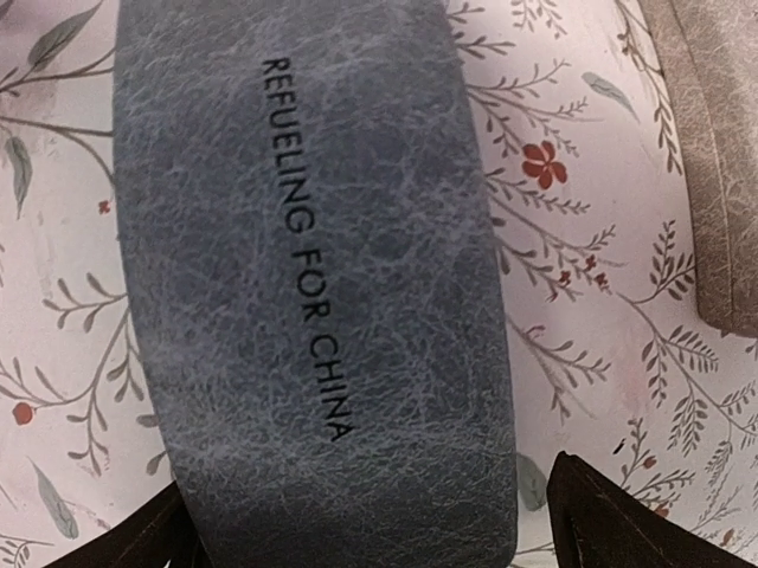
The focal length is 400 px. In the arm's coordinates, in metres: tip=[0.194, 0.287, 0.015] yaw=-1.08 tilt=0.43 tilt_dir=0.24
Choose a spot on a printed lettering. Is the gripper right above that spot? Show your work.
Printed lettering: at (308, 249)
Going straight down, the gripper lands at: (386, 488)
Offset right in the image ≈ -0.015 m
Offset up in the image ≈ 0.059 m
Image right, in the arm's axes = (cos(yaw), sin(yaw)) = (cos(-1.08), sin(-1.08)) = (0.471, -0.882)
Image up, in the arm's axes = (-sin(yaw), cos(yaw)) = (0.882, 0.471)
Move = offset right * image right + offset up * image up = -0.015 * (0.471, -0.882) + 0.059 * (0.882, 0.471) = (0.045, 0.041) m
Goal = tip + move = (0.194, 0.287) + (0.045, 0.041) = (0.239, 0.328) m
Length of the move = sqrt(0.045^2 + 0.041^2) = 0.061 m
Lined up (within 0.02 m)? 0.061 >= 0.02, so no
